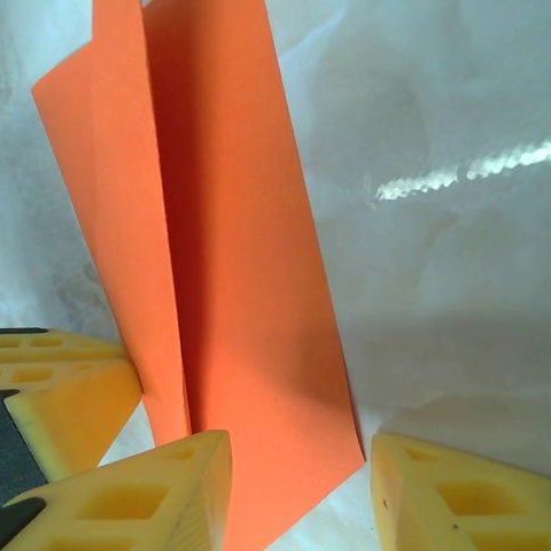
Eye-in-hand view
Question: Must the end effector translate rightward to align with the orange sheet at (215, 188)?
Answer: No

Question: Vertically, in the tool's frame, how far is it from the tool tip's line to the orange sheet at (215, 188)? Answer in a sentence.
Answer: The TCP, moving up or down in the tool frame to center on the orange sheet at (215, 188), needs to go 4.8 cm up.

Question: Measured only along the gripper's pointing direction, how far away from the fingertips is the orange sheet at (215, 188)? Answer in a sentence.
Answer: Looking down the gripper's axis, the fingertips are behind the orange sheet at (215, 188) by 2.8 cm.

